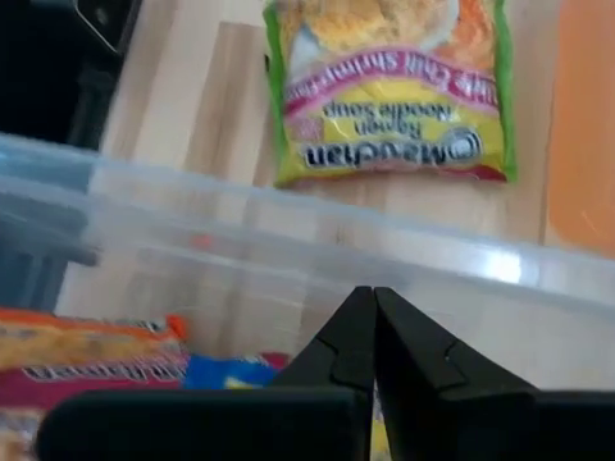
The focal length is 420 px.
the surface at x=356, y=350 or the surface at x=98, y=274 farther away	The surface at x=98, y=274.
the surface at x=569, y=146 depth from viewpoint	249mm.
viewer distance to the surface at x=212, y=291	246mm.
the surface at x=601, y=76 to the surface at x=91, y=80 dist	329mm.
camera range to the surface at x=601, y=76	256mm.
the surface at x=91, y=80 depth from viewpoint	276mm.
distance camera to the surface at x=500, y=185	247mm.
